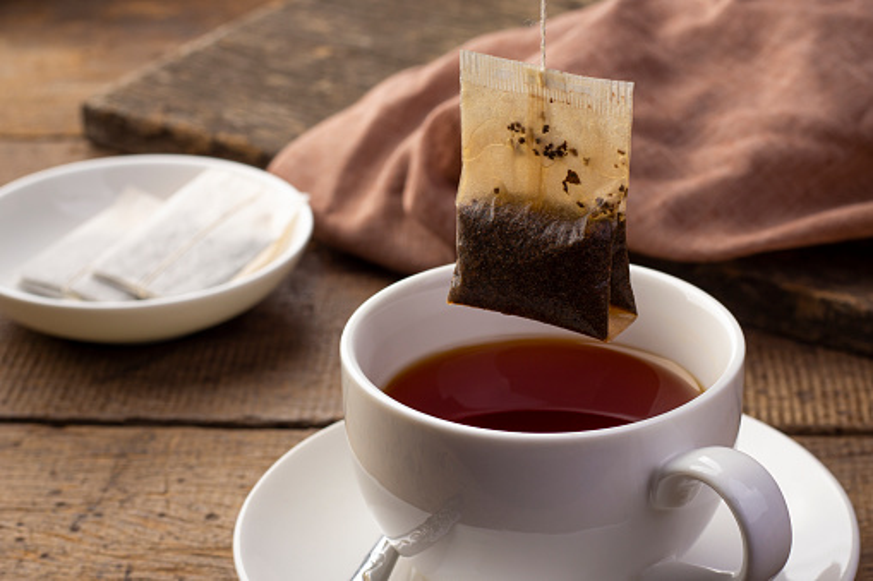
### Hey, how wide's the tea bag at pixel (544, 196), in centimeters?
3.8 centimeters

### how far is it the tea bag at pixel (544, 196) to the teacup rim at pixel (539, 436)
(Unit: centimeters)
5.7 centimeters

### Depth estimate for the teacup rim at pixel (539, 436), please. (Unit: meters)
0.365 meters

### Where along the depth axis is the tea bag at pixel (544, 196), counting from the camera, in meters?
0.386 meters

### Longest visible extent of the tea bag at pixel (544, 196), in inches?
2.3 inches

